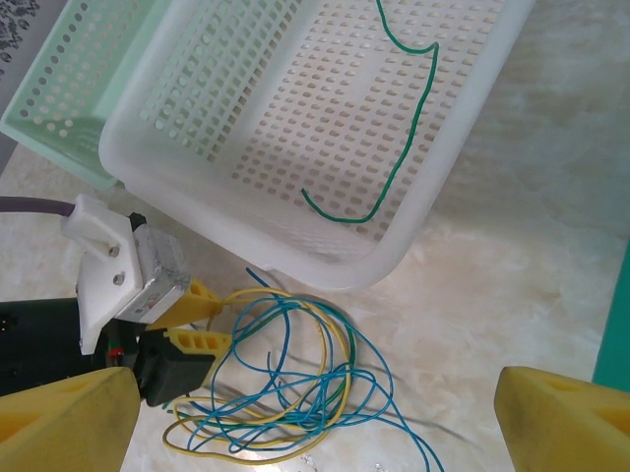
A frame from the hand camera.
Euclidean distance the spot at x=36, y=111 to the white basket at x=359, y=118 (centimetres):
39.9
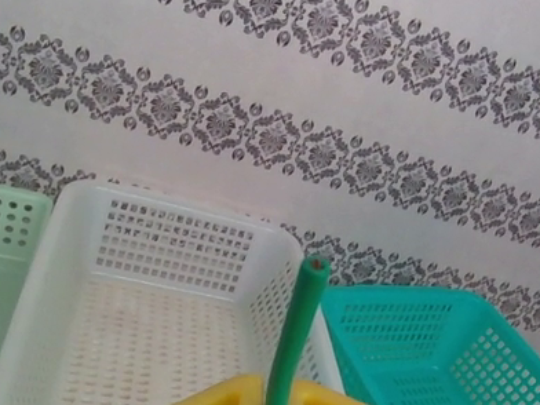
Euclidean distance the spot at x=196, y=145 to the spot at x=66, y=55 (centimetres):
15.5
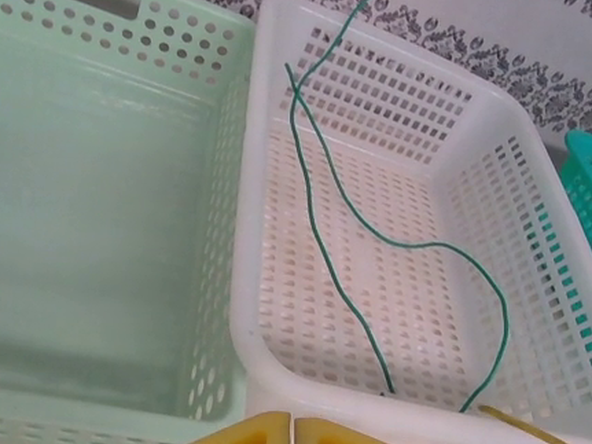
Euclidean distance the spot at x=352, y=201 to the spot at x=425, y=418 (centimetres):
25.6
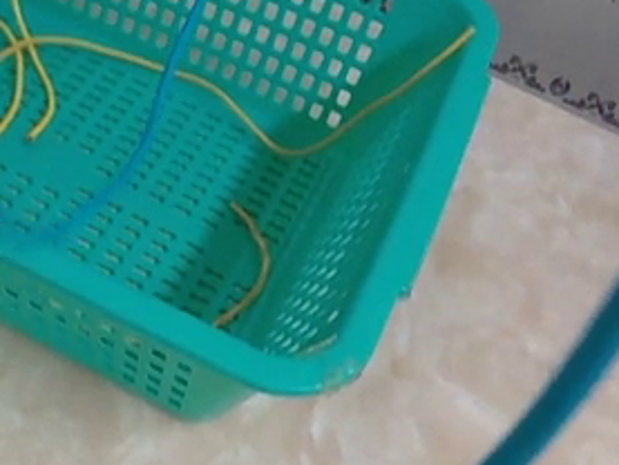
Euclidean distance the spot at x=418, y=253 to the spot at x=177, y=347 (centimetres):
10.0
